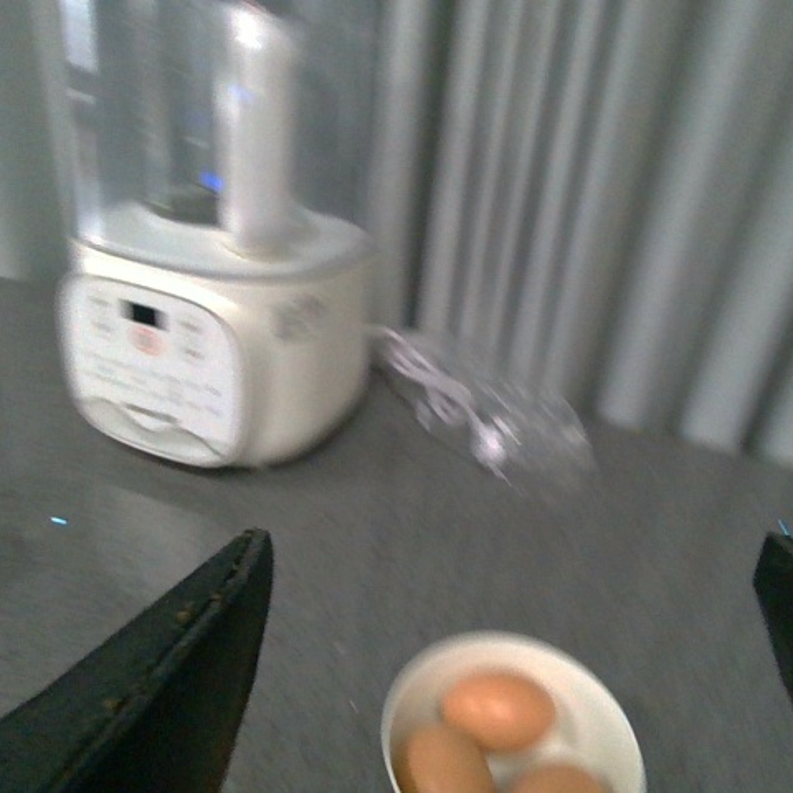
Prompt: Does a push to the left in the image carry the brown egg at (503, 709) toward or away from the white kitchen appliance at (215, 301)?
Response: toward

Prompt: If the robot kept only the right half of the image, would the part of the white bowl at (590, 736) still be visible?
Response: yes

Prompt: Printed on a clear overhead transparency and flipped over, which side of the white kitchen appliance at (215, 301) would the brown egg at (503, 709) show up on, left or right?
Response: left

Prompt: With the camera held level facing north, which way from centre lies the white bowl at (590, 736), east or west?
Response: east

